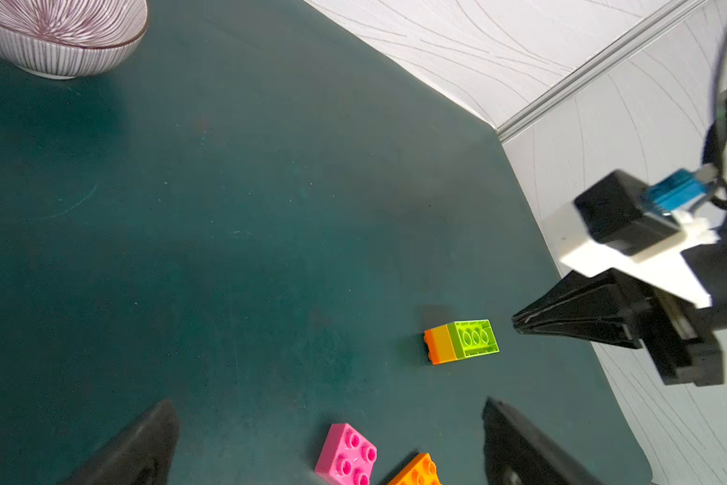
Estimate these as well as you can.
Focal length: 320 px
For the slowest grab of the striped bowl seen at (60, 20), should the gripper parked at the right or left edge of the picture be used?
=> right
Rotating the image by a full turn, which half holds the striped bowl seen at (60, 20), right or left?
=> left
